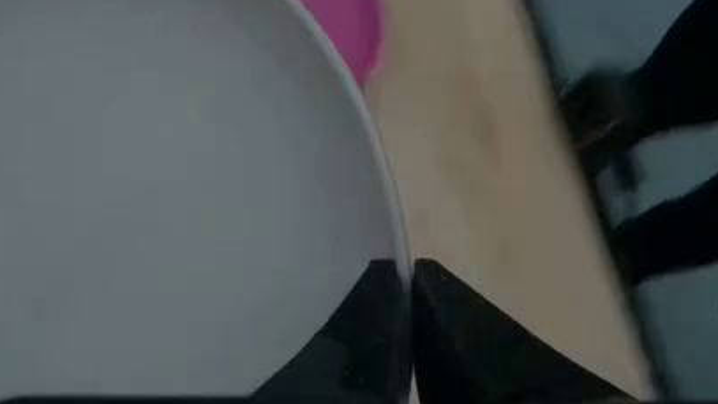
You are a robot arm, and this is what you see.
**Find the depth of the spot at pixel (623, 299).**
Around 39.8 cm

**Out of the spot at pixel (491, 69) and the spot at pixel (46, 106), which one is the farther away?**
The spot at pixel (491, 69)

**What depth would a depth sensor at the camera report for the spot at pixel (311, 200)?**
Around 13.3 cm

**Could you work out the distance between the spot at pixel (80, 205) and the spot at pixel (311, 200)?**
Around 6.2 cm

